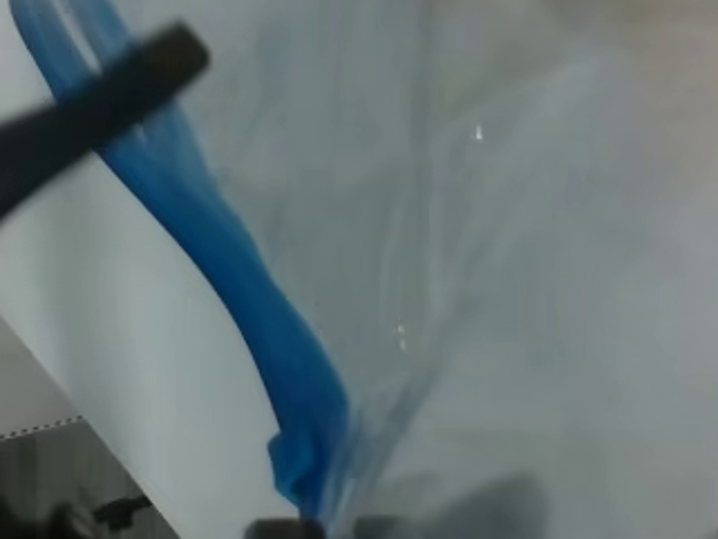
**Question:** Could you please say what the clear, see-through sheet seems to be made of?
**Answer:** It seems to be made of thin, clear plastic.

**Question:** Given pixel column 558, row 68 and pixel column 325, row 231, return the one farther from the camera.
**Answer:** pixel column 325, row 231

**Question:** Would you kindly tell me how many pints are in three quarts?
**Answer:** There are six pints in three quarts.

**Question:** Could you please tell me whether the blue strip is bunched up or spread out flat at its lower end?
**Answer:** It is bunched up at its lower end.

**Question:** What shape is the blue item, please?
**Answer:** A long, slightly curved strip

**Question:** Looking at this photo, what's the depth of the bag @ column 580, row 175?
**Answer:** 324 millimeters

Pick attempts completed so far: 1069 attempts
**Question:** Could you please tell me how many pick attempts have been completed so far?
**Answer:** 1069 attempts

